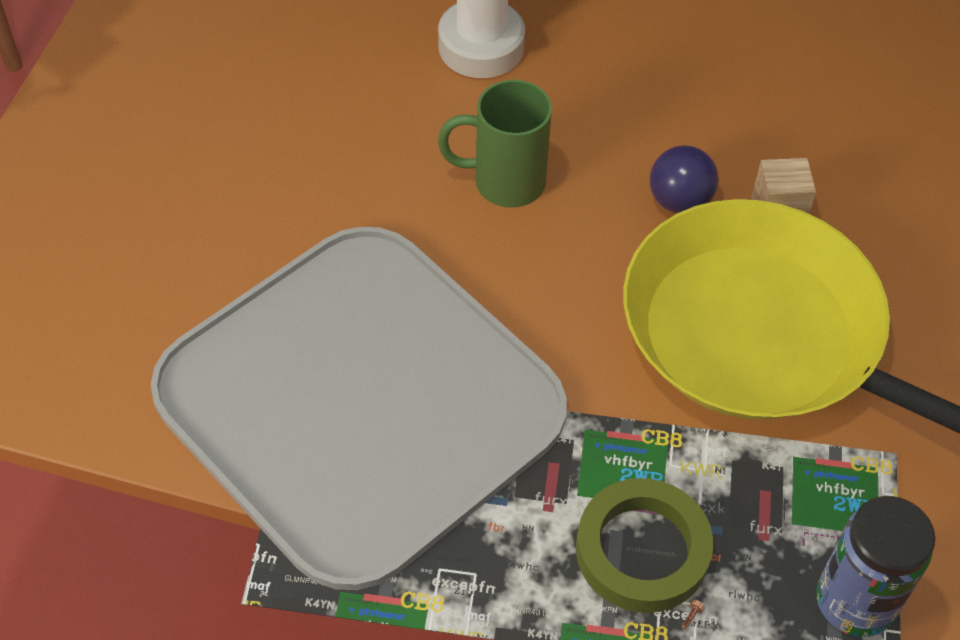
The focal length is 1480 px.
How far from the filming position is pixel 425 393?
4.344 feet

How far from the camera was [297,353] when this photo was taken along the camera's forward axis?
1.346 meters

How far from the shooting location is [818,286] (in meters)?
1.398

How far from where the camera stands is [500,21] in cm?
151.4

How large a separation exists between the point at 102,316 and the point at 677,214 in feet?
1.788

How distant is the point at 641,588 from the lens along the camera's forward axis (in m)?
1.198

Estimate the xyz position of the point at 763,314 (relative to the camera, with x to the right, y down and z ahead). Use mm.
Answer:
(264, -5, 1379)

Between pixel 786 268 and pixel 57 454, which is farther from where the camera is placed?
pixel 786 268

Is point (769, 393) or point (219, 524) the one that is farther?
point (219, 524)

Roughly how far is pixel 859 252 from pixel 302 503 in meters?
0.560

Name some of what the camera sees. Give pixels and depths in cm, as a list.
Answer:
- bolt (695,609): 120.6 cm

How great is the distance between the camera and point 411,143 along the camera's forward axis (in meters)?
1.497

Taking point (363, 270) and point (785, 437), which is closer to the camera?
point (785, 437)

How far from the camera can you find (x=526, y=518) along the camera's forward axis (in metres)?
1.259

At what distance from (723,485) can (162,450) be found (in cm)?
48.9

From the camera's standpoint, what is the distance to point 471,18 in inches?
59.16

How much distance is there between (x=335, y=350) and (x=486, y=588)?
269mm

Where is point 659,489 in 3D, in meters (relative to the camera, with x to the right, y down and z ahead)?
(0.152, 0.143, 1.249)
